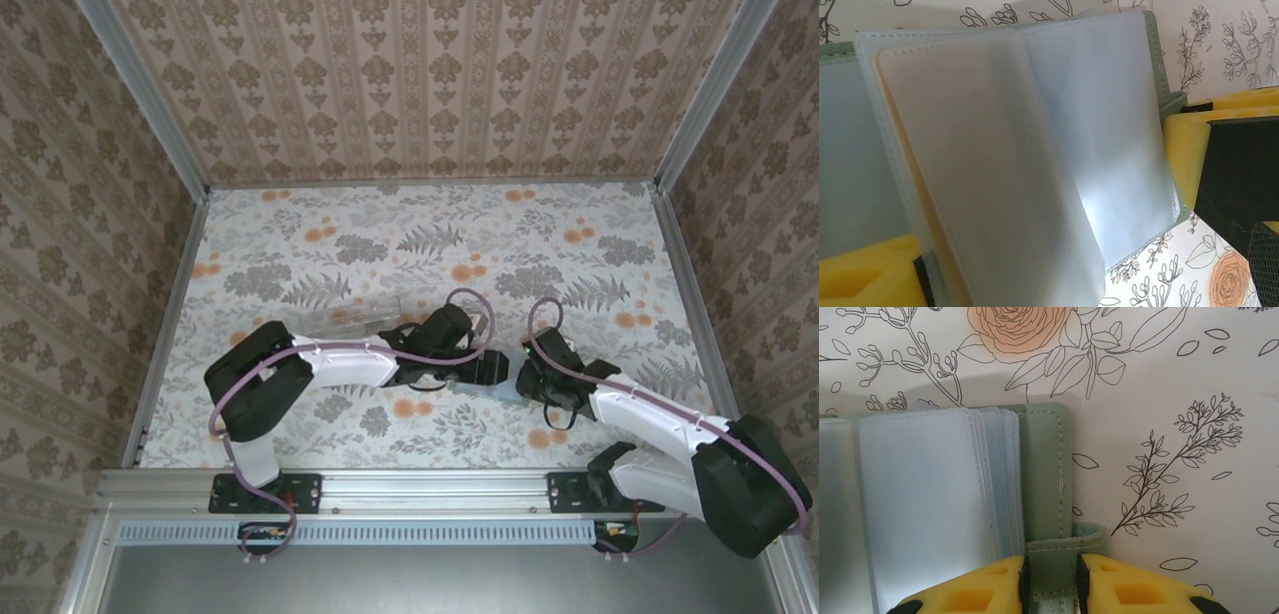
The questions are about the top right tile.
Would lining up on the tan-orange credit card located at column 917, row 180 mean heading right? (Y/N)
N
